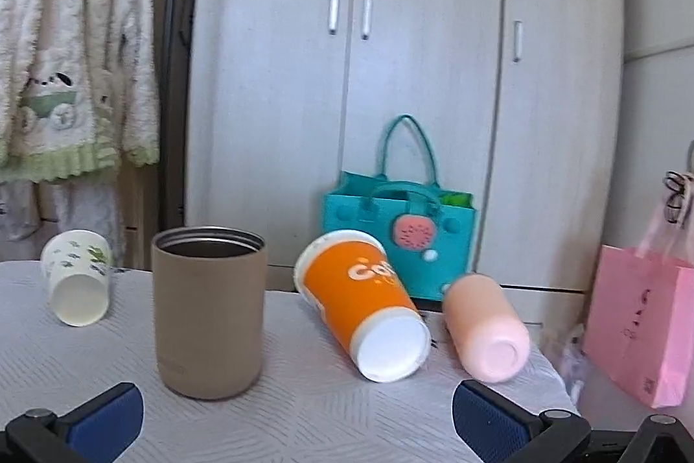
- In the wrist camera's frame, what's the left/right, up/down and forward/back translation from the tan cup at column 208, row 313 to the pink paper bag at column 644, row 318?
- 728 millimetres right, 58 millimetres down and 462 millimetres forward
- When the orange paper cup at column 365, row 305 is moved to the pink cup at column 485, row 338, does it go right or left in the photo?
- right
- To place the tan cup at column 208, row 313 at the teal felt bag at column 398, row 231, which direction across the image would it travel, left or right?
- right
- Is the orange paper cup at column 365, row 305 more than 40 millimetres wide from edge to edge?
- yep
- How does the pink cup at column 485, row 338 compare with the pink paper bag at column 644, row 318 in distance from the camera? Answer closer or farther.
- closer
